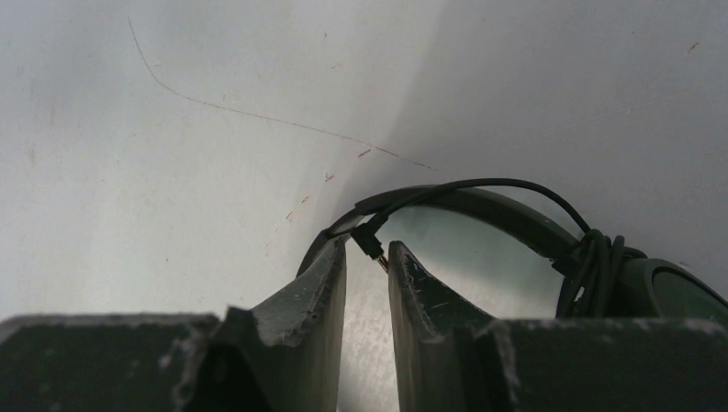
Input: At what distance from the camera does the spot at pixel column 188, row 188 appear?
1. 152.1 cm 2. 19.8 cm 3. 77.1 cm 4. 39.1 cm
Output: 2. 19.8 cm
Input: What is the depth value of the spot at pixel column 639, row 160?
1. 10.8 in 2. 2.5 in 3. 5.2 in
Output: 3. 5.2 in
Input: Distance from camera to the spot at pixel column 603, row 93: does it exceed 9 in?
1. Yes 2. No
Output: 2. No
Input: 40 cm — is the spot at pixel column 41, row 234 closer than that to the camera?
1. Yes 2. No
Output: 1. Yes
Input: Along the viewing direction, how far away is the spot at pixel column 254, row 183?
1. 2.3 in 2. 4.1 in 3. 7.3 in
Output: 3. 7.3 in
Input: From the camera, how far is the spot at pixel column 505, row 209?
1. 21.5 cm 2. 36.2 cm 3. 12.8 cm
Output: 3. 12.8 cm
